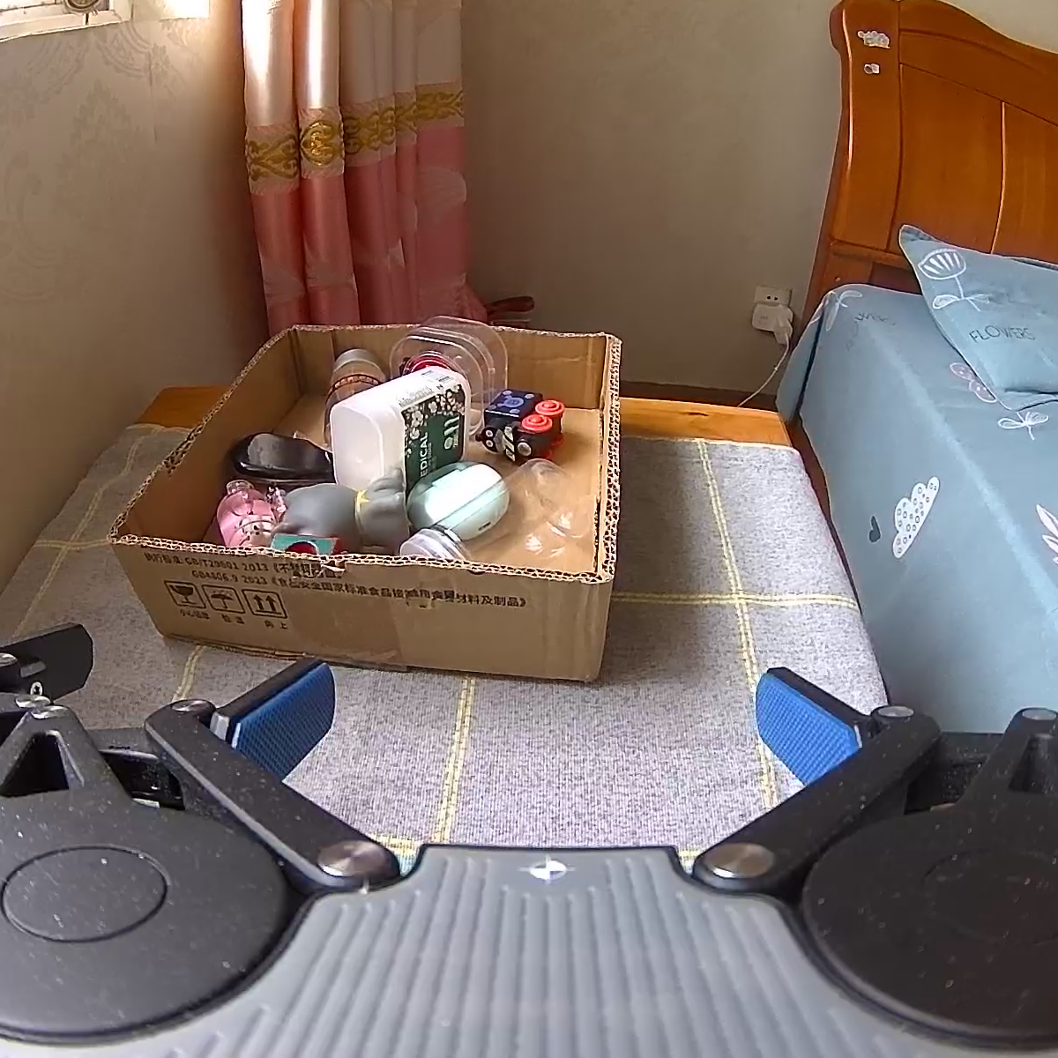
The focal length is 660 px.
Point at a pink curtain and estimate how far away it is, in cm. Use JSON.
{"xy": [358, 177], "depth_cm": 68.0}
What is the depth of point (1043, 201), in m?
0.970
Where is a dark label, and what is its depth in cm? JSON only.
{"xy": [436, 432], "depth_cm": 38.9}
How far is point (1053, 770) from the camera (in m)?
0.066
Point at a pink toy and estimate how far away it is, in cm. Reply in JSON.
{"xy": [245, 517], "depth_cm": 34.8}
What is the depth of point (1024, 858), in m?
0.047
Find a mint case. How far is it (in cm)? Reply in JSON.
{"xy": [456, 497], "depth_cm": 36.7}
